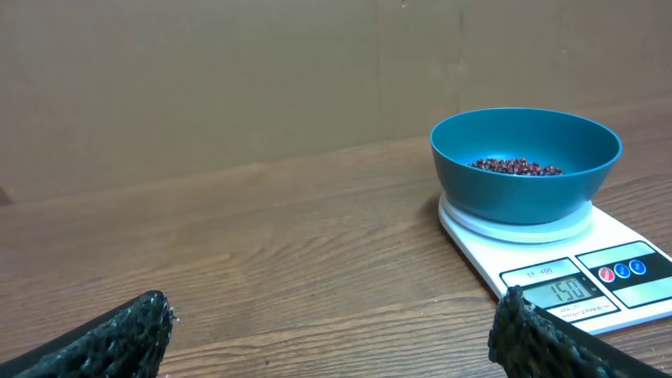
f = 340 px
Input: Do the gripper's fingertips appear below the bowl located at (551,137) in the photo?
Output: Yep.
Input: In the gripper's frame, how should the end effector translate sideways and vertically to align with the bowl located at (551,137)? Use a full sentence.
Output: The alignment correction needed for the bowl located at (551,137) in gripper coordinates is 9.4 inches right and 1.6 inches down.
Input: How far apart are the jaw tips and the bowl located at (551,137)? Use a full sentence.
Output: Distance from the claw tips to the bowl located at (551,137) is estimated at 15.1 inches.
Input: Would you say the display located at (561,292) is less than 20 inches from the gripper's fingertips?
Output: yep
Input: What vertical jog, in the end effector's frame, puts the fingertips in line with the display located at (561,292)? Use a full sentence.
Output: The TCP, moving up or down in the tool frame to center on the display located at (561,292), needs to go 4.8 inches down.
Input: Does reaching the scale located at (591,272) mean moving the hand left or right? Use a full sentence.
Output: To grasp the scale located at (591,272), the jaws have to slide right.
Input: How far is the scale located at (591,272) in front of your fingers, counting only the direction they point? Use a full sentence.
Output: Along the tool axis, the scale located at (591,272) sits beyond the tool tip by 6.1 inches.
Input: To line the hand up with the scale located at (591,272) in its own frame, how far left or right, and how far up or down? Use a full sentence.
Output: The sideways and vertical offset from the gripper's axis to the scale located at (591,272) is 8.4 inches right and 4.5 inches down.
